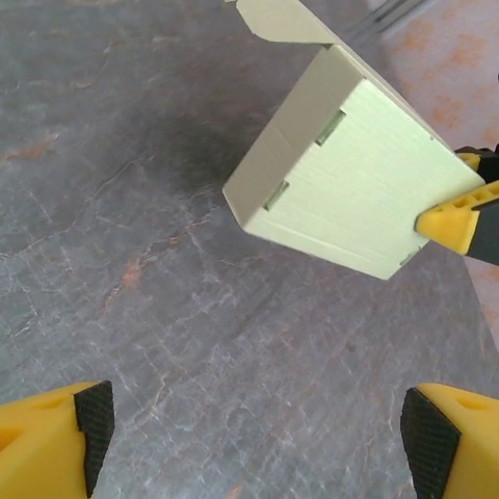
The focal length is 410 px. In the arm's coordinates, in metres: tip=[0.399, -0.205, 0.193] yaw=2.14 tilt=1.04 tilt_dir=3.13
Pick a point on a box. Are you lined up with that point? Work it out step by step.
Box: at (342, 177)
Going straight down, the gripper lands at: (34, 402)
Error right in the picture ≈ 0.104 m
Error up in the picture ≈ 0.118 m
Picture right, in the arm's axes = (cos(yaw), sin(yaw)) = (cos(2.14), sin(2.14)) = (-0.539, 0.842)
Picture up, in the arm's axes = (-sin(yaw), cos(yaw)) = (-0.842, -0.539)
Move = error right × picture right + error up × picture up = 0.104 × (-0.539, 0.842) + 0.118 × (-0.842, -0.539) = (-0.155, 0.024) m
Target = tip + move = (0.399, -0.205) + (-0.155, 0.024) = (0.244, -0.181) m
Length of the move = √((-0.155)² + 0.024²) = 0.157 m
Lined up (within 0.02 m)? 0.157 ≥ 0.02, so no
